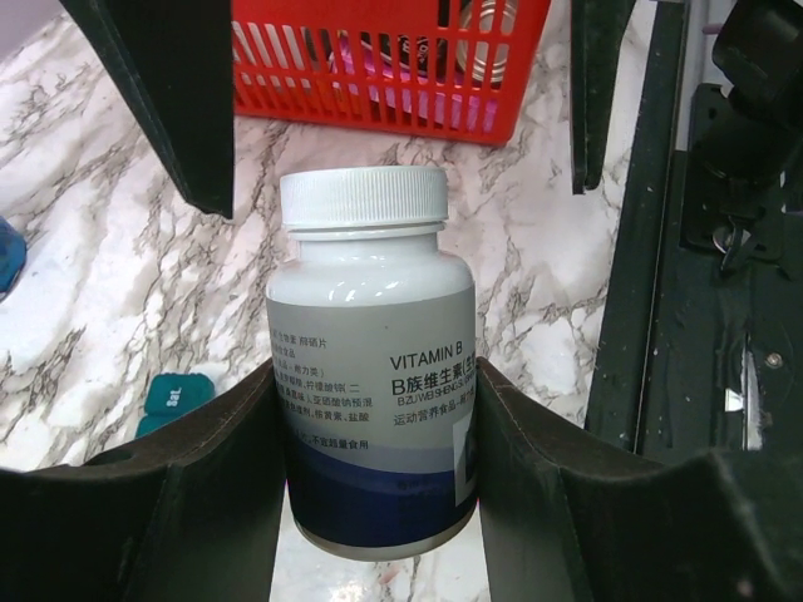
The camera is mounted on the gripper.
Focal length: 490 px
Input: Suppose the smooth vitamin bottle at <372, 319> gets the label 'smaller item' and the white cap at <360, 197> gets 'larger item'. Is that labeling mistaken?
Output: yes
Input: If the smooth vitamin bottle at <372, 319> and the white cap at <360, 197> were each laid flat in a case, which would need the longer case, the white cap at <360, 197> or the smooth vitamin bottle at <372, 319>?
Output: the smooth vitamin bottle
